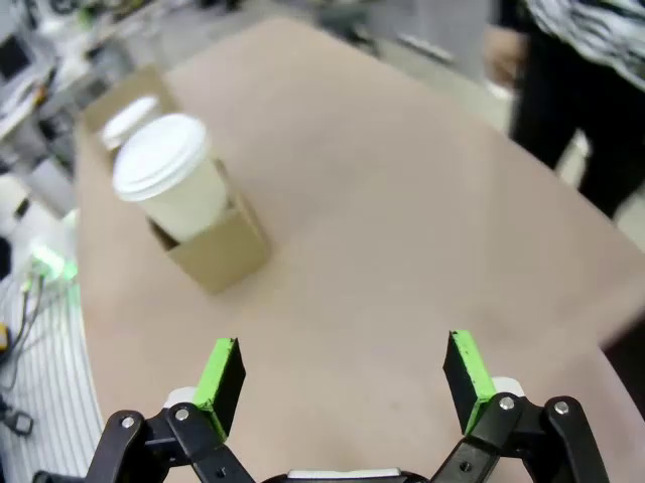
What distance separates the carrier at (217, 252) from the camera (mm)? 357
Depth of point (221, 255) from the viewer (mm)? 362
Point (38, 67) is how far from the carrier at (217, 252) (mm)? 2961
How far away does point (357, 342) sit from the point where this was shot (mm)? 330
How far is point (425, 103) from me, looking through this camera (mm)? 485
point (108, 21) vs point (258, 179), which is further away point (108, 21)
